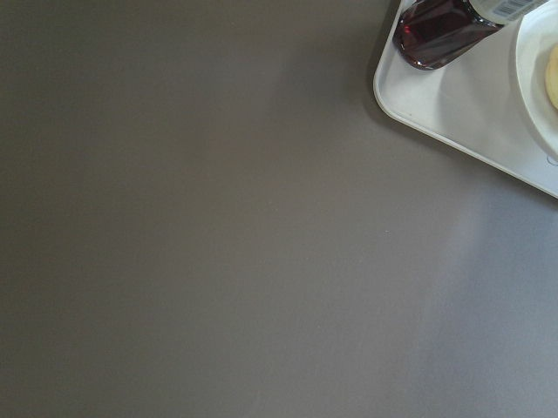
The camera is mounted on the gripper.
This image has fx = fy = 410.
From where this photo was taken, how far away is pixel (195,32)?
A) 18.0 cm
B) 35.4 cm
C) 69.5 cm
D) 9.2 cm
B
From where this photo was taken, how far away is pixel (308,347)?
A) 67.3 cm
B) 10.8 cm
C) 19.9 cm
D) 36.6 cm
D
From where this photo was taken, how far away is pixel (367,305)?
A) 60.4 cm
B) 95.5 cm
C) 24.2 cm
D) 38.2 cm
D
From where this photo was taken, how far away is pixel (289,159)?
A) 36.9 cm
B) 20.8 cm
A
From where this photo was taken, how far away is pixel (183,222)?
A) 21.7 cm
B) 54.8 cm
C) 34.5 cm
C
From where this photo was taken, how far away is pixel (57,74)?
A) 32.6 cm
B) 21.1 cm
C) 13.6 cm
A
